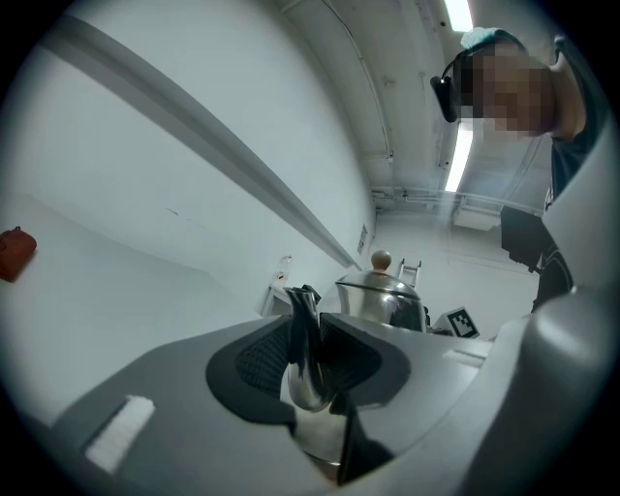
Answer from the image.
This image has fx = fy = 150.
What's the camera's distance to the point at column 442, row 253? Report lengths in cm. The point at column 442, row 253 appears at a camera distance of 250.7 cm.
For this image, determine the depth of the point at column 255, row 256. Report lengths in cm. Measured from the camera, the point at column 255, row 256 is 106.6 cm away.
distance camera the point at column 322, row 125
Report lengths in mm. The z-distance from the camera to the point at column 322, row 125 is 1185 mm.
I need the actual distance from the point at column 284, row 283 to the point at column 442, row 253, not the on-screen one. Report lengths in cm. The point at column 284, row 283 and the point at column 442, row 253 sit about 333.2 cm from each other.
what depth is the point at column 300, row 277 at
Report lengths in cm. The z-distance from the camera to the point at column 300, row 277 is 158.6 cm.
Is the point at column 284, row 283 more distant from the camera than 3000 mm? no
